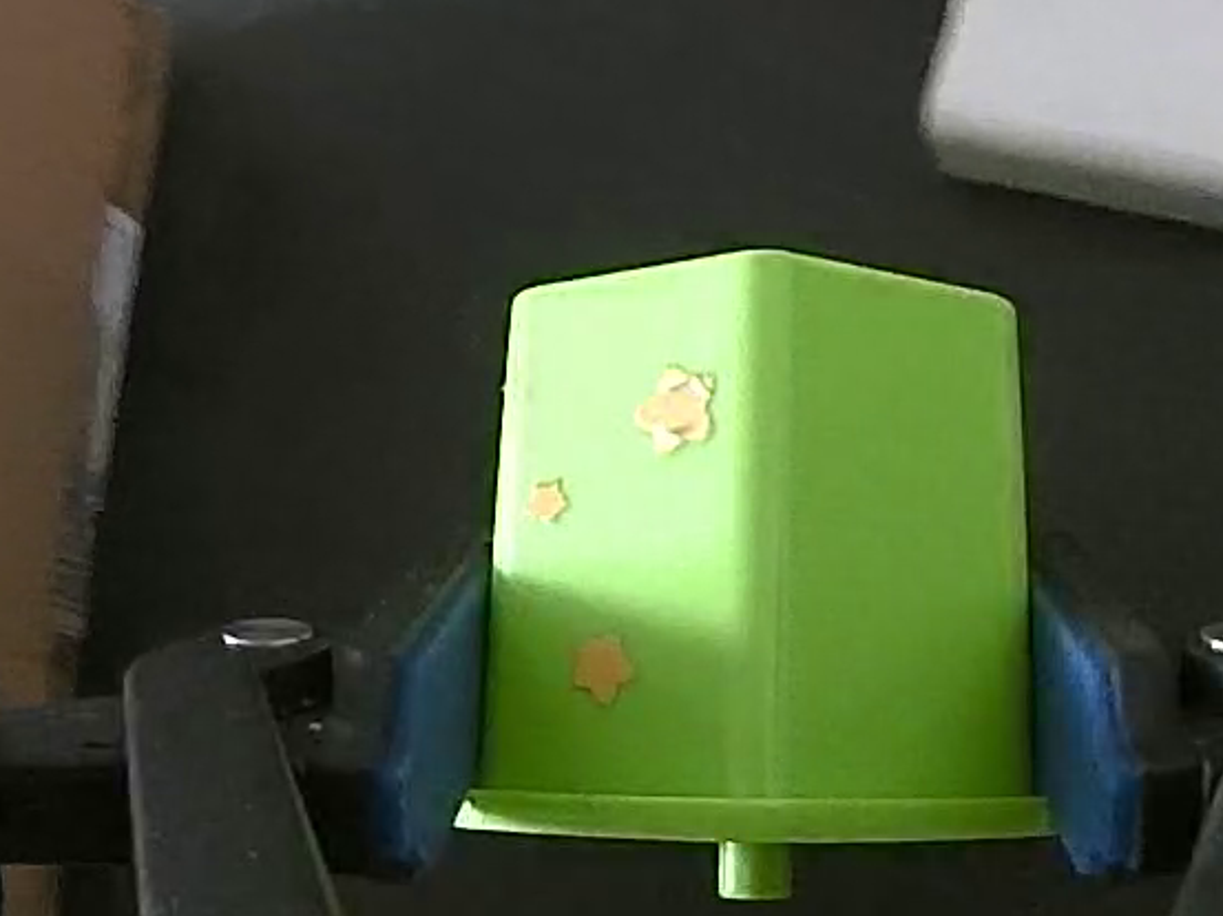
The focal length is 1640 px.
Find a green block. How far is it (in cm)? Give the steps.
Pixel: (759, 505)
Edges: (483, 573), (1026, 539)
Apparent size = sqrt((1026 - 483)^2 + (573 - 539)^2) = 544 px
Physical size: about 4.2 cm
Depth = focal length * physical size / apparent size = 1640 * 4.2 / 544 = 12.7 cm
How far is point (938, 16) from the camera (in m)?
0.240
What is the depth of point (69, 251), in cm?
22.5
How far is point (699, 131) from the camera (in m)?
0.242
